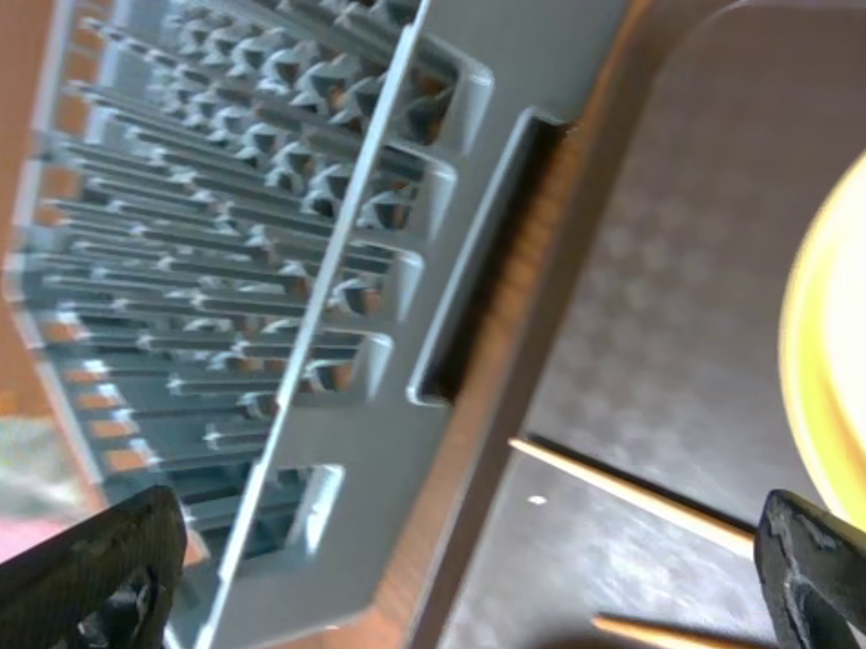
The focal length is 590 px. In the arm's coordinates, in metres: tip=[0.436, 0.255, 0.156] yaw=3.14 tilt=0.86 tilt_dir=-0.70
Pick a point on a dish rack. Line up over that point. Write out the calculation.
Dish rack: at (271, 169)
Going straight down, the gripper lands at: (757, 449)
Error right in the picture ~ -0.306 m
Error up in the picture ~ 0.170 m
Picture right, in the arm's axes = (cos(yaw), sin(yaw)) = (cos(3.14), sin(3.14)) = (-1.000, 0.002)
Picture up, in the arm's axes = (-sin(yaw), cos(yaw)) = (-0.002, -1.000)
Move = error right * picture right + error up * picture up = -0.306 * (-1.000, 0.002) + 0.170 * (-0.002, -1.000) = (0.306, -0.171) m
Goal = tip + move = (0.436, 0.255) + (0.306, -0.171) = (0.742, 0.084) m
Length of the move = sqrt(0.306**2 + (-0.171)**2) = 0.351 m
Lined up to begin with (within 0.02 m)? 0.351 >= 0.02, so no
